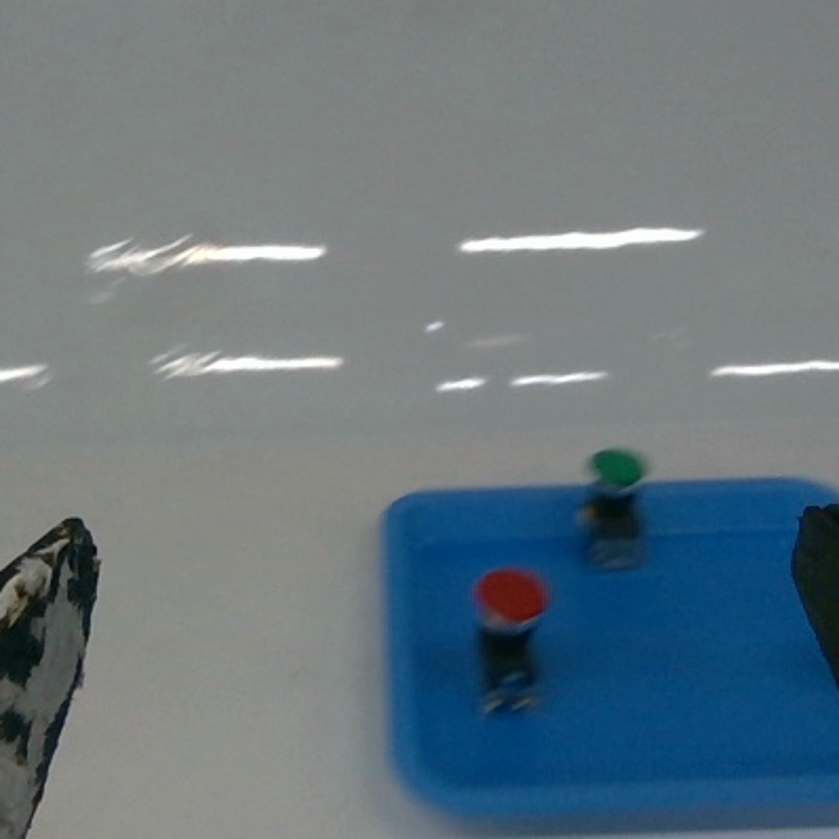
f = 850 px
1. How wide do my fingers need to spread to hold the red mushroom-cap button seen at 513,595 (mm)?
around 36 millimeters
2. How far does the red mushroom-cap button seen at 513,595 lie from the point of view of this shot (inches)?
around 16.9 inches
